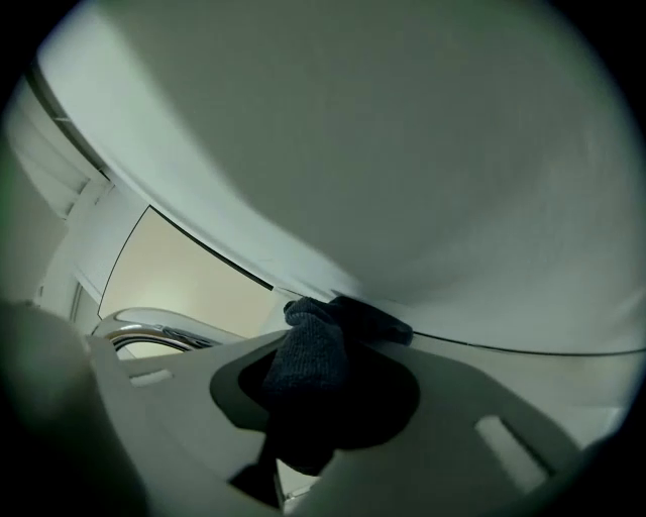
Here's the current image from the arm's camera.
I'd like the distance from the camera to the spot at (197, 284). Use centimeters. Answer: 73.0 centimeters or so.
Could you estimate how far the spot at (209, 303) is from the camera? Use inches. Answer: Approximately 28.9 inches.
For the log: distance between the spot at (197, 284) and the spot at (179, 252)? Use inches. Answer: 9.0 inches
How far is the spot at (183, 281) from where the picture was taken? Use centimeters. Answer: Close to 70.6 centimeters.
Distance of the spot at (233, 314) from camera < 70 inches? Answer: yes
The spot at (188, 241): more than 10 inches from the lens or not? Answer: yes
